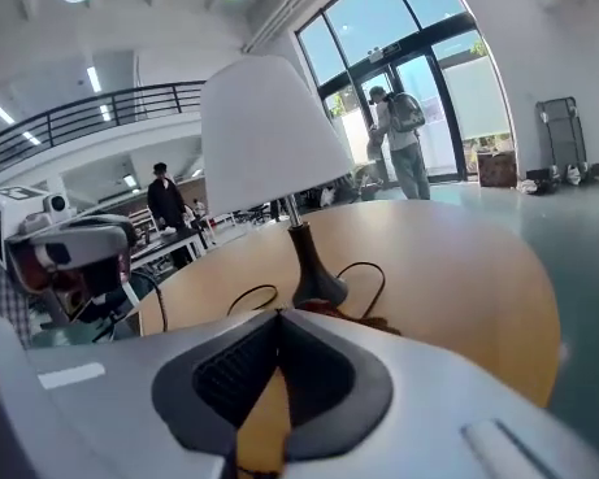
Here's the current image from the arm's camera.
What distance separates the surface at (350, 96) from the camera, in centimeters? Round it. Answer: 327cm.
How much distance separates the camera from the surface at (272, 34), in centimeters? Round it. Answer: Roughly 314cm from the viewpoint.
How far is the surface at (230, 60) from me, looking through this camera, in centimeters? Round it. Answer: Roughly 342cm from the viewpoint.
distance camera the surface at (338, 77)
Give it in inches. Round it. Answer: Looks like 125in.
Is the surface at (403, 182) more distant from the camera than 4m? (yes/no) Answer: No.
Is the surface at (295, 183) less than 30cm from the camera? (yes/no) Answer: Yes.
